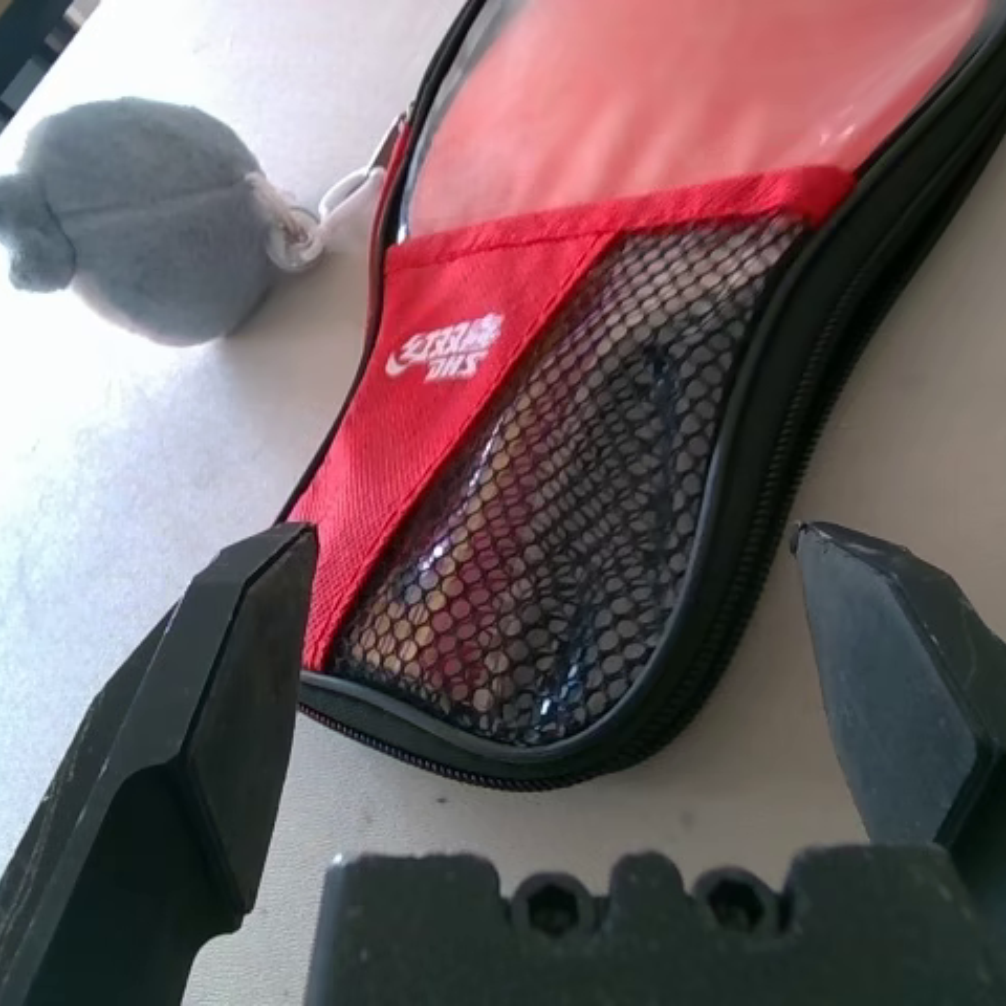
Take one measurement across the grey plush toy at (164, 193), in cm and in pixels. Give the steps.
Real size ≈ 7.9 cm
Edge pixels: (63, 288), (234, 130)
Size in the image = √((234 − 63)² + (288 − 130)²) = 233 px
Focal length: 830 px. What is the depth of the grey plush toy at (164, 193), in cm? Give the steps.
Distance = focal length × real size / size in the image = 830 × 7.9 / 233 = 28.1 cm
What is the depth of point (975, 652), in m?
0.085
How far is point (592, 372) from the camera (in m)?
0.180
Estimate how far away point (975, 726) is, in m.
0.077
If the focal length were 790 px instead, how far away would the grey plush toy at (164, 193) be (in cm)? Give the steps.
Distance = focal length × real size / size in the image = 790 × 7.9 / 233 = 26.8 cm
